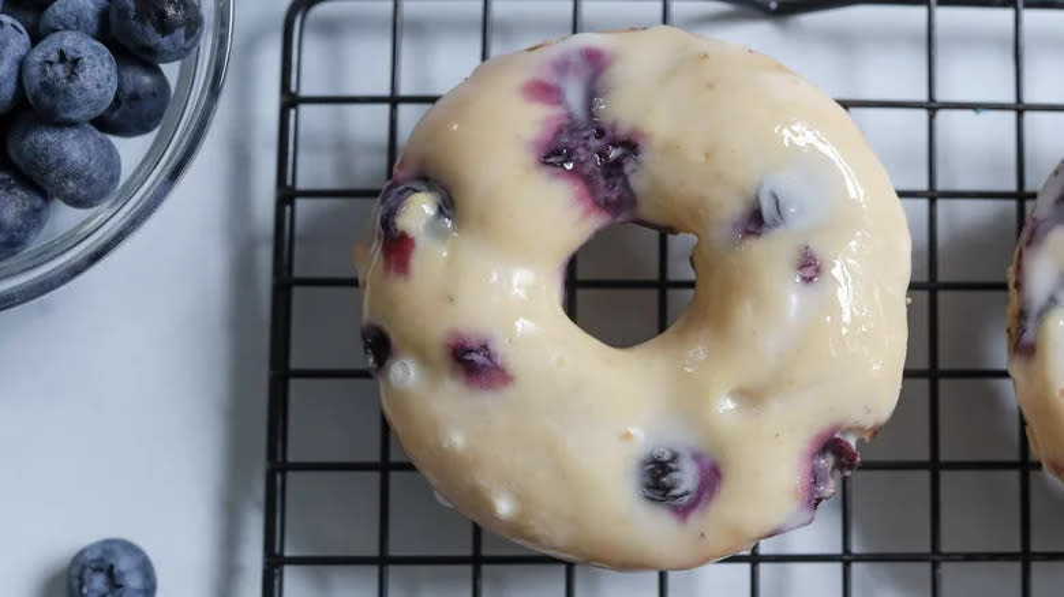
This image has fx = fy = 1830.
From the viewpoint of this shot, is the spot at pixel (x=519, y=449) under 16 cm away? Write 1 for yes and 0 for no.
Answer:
0
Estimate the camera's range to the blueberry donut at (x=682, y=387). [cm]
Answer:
approximately 27.3 cm
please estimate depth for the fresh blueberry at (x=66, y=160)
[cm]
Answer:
approximately 26.9 cm
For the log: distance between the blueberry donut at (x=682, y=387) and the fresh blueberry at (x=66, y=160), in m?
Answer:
approximately 0.097 m
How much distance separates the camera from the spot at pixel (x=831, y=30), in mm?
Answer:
approximately 310 mm
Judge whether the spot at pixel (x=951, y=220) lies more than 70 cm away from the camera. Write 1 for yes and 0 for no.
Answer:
0
